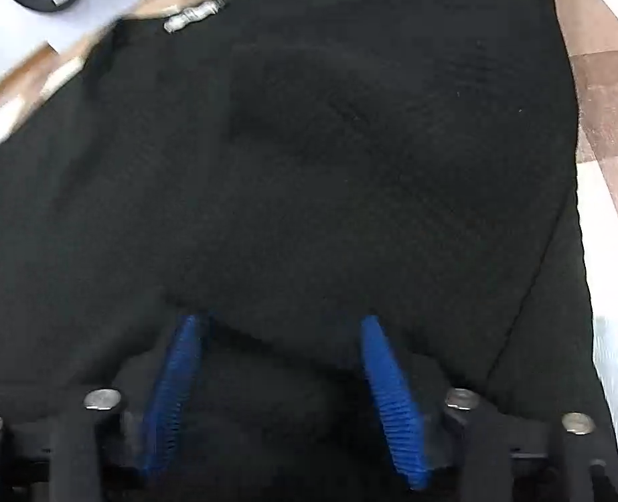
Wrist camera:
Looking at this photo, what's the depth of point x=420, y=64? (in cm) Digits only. 17.1
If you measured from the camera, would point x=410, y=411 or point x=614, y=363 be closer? point x=410, y=411
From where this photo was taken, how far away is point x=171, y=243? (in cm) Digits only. 18.6
